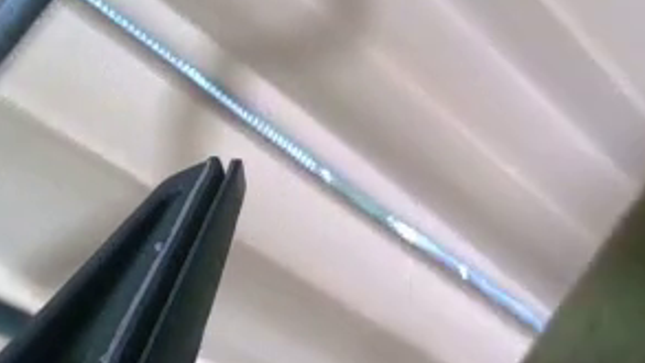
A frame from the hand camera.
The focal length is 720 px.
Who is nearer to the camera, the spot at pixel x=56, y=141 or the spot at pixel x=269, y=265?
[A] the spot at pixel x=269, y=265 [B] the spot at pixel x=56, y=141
[B] the spot at pixel x=56, y=141

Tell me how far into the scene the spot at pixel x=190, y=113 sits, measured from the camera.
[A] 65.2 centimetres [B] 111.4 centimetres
[A] 65.2 centimetres

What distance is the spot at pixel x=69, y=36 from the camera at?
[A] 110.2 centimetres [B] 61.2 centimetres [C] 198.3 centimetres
[B] 61.2 centimetres

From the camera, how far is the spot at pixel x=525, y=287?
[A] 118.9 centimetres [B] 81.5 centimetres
[B] 81.5 centimetres

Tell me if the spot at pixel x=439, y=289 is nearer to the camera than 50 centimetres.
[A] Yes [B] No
[B] No

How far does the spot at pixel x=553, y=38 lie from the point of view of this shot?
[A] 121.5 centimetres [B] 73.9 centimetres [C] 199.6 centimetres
[B] 73.9 centimetres

